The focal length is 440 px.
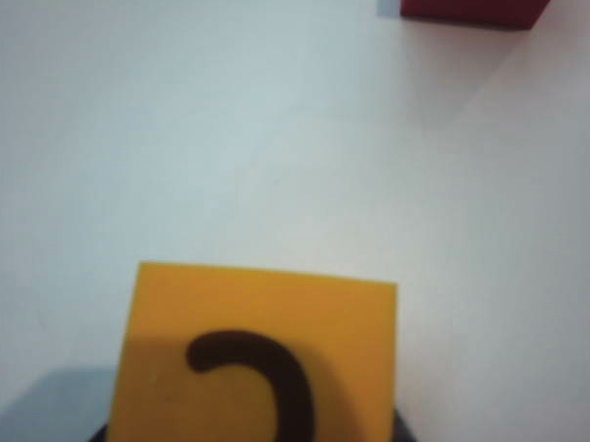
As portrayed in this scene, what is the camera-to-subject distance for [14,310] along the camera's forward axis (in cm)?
13.2

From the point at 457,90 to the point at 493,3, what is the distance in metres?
0.034

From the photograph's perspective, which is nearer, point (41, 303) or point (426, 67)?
point (41, 303)

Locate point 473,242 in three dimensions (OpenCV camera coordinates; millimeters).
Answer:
(56, 7, 138)

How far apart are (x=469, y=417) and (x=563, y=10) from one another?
0.502 ft

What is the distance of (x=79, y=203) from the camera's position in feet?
0.468

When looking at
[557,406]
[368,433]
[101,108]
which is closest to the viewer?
[368,433]

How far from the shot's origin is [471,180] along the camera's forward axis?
0.476 ft

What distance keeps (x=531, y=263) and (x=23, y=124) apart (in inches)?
6.75

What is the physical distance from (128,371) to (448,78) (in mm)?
139

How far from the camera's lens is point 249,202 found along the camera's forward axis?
14.3cm

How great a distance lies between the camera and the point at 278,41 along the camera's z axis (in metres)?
0.163

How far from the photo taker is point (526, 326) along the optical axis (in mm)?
130

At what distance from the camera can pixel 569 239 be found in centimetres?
13.8

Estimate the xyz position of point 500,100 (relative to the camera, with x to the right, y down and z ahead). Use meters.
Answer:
(0.073, -0.042, 0.155)

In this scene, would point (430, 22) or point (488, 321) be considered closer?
point (488, 321)

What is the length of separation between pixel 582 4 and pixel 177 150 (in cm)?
16.4

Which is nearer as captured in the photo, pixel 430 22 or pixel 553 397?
pixel 553 397

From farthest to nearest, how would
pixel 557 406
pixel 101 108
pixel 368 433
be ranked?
pixel 101 108 → pixel 557 406 → pixel 368 433

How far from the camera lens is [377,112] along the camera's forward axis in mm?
153

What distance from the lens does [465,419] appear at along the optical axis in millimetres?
122

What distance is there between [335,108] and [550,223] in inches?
3.14

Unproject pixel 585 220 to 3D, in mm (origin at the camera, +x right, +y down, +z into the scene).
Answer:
(93, 0, 140)
